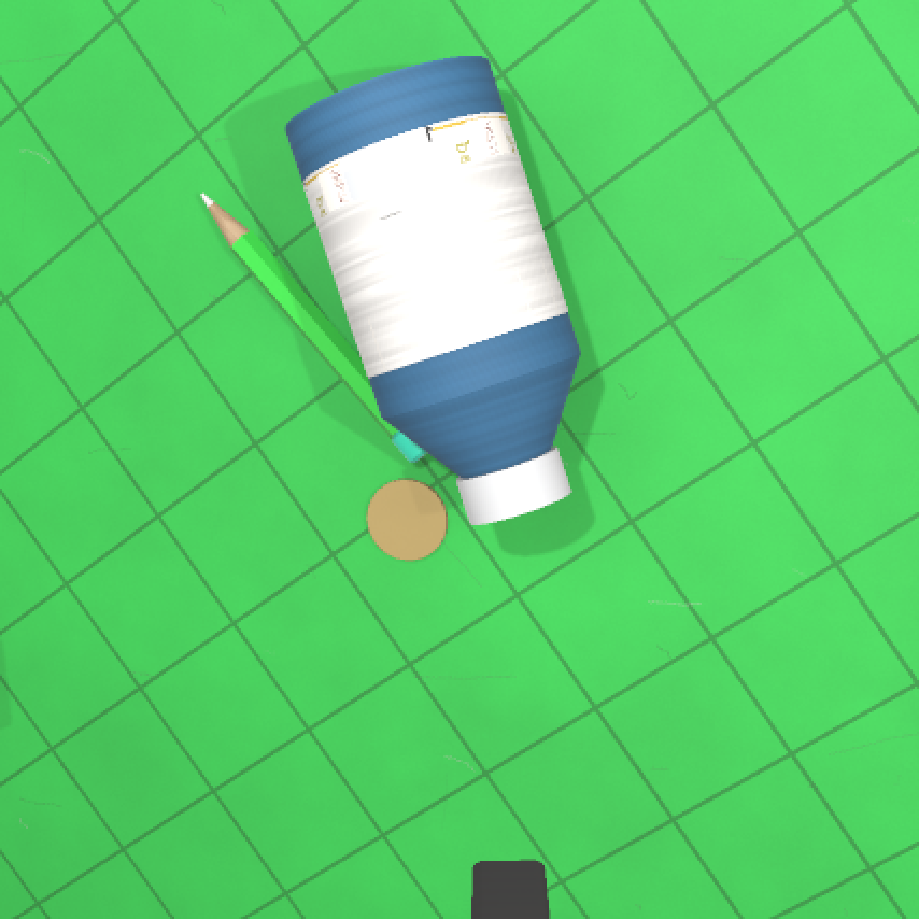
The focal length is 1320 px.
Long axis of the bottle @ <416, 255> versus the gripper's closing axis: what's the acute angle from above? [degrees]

73

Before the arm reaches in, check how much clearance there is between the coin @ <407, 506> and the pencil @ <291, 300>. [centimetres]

0.6

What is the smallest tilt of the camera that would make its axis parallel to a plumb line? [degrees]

16

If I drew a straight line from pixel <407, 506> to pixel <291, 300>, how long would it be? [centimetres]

7.2

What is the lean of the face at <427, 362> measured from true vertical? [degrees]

80

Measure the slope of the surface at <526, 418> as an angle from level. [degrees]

50

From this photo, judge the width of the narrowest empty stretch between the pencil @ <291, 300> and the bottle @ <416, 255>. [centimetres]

0.9

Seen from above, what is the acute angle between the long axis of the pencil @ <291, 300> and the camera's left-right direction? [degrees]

48

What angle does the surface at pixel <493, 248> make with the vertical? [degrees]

47

